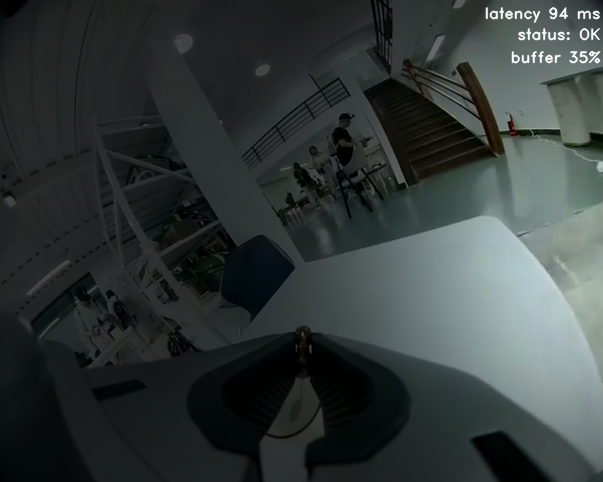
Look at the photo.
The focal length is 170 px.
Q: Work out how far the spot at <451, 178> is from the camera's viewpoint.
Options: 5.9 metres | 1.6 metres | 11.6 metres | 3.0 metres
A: 1.6 metres
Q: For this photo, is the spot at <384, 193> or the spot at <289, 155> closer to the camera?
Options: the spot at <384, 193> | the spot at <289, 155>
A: the spot at <384, 193>
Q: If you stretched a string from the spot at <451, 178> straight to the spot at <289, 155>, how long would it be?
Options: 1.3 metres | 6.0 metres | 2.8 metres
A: 6.0 metres
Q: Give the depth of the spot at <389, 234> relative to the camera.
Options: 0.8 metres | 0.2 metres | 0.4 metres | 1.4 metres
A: 1.4 metres
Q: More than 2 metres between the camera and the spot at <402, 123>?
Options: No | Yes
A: Yes
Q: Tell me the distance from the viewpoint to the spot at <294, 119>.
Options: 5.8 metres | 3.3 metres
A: 5.8 metres
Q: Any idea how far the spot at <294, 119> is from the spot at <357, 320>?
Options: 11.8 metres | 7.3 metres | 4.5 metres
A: 7.3 metres
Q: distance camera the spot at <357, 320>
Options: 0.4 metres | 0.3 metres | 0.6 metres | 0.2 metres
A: 0.3 metres
